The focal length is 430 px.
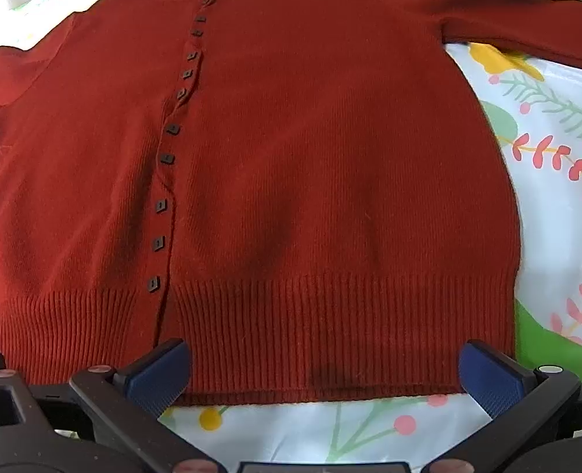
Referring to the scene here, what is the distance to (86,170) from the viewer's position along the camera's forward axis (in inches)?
12.34

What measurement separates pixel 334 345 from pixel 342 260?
49 mm

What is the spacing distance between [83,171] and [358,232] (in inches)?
8.67

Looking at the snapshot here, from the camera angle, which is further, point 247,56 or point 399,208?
point 247,56

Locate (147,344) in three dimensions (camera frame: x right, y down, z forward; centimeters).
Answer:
(-8.5, 6.2, 23.7)

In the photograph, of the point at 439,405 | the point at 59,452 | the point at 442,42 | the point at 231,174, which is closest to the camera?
the point at 59,452

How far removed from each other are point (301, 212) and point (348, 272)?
0.049 metres

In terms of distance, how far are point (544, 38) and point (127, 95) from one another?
38.5 cm

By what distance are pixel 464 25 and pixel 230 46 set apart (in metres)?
0.214

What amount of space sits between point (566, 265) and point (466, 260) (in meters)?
0.071

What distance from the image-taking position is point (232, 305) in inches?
9.50

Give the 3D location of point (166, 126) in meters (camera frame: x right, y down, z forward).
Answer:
(-0.098, -0.085, 0.320)

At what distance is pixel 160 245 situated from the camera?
0.266m

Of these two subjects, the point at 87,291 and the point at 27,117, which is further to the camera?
the point at 27,117

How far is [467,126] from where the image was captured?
0.272 metres

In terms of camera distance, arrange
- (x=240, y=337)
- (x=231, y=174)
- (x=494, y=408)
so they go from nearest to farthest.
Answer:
(x=494, y=408)
(x=240, y=337)
(x=231, y=174)

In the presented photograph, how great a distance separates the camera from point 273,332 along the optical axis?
0.230 metres

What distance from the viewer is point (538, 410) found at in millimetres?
67

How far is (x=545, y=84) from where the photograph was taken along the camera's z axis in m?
0.295

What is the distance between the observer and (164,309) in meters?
0.249

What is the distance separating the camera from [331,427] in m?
0.204

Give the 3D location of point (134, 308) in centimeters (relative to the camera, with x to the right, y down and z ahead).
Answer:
(-9.6, 4.3, 25.0)

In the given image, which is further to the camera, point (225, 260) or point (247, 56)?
point (247, 56)
